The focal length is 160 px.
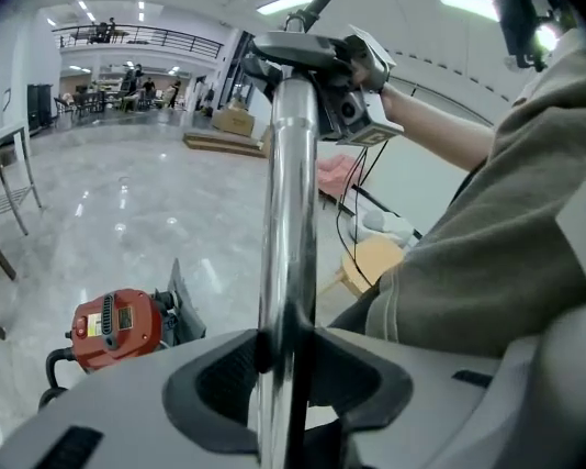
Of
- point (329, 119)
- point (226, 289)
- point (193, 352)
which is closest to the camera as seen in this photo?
point (193, 352)

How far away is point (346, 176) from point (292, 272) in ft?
9.097

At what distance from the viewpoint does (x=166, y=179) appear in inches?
73.87

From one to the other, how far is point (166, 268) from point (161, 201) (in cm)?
100.1

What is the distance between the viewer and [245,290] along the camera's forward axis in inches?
39.22

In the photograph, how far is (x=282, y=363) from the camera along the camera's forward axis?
91mm

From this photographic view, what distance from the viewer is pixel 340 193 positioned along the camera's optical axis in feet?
8.992

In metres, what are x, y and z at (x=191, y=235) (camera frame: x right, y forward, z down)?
(-0.837, 1.239, -0.003)

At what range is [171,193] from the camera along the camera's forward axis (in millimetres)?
1648

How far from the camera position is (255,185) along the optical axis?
2.517 metres

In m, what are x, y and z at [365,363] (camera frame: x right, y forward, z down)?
(0.034, 0.060, 0.057)

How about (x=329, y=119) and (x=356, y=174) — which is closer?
(x=329, y=119)

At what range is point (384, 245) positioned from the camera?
1074 millimetres

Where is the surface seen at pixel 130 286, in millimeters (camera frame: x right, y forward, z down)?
(-964, 700, 287)

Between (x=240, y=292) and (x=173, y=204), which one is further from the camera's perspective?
(x=173, y=204)

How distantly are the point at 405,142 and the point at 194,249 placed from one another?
3170 mm

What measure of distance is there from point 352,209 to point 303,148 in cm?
294.0

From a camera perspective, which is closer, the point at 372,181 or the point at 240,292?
the point at 240,292

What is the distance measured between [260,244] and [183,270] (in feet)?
2.195

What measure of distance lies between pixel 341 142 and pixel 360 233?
212.6cm

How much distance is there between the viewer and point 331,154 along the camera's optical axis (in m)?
3.101

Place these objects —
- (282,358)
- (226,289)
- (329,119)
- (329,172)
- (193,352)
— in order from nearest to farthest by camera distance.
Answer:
(193,352)
(282,358)
(329,119)
(226,289)
(329,172)

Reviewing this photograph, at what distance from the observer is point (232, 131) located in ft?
12.887
